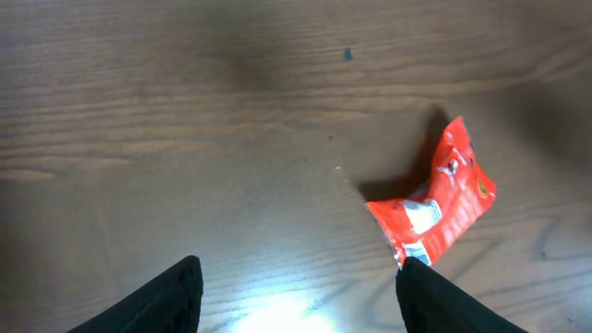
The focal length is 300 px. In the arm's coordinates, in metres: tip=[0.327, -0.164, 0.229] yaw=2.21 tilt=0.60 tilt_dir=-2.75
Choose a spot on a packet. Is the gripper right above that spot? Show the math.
Packet: at (435, 203)
Going straight down, the gripper lands at: (260, 224)
Gap right in the image ≈ 0.173 m
Gap up in the image ≈ 0.026 m
Image right, in the arm's axes = (cos(yaw), sin(yaw)) = (cos(2.21), sin(2.21)) = (-0.597, 0.803)
Image up, in the arm's axes = (-sin(yaw), cos(yaw)) = (-0.803, -0.597)
Move = gap right · image right + gap up · image up = 0.173 · (-0.597, 0.803) + 0.026 · (-0.803, -0.597) = (-0.124, 0.123) m
New position = tip + move = (0.327, -0.164) + (-0.124, 0.123) = (0.203, -0.041) m
Length of the move = √((-0.124)² + 0.123²) = 0.175 m
Lined up (within 0.02 m)? 0.175 ≥ 0.02, so no
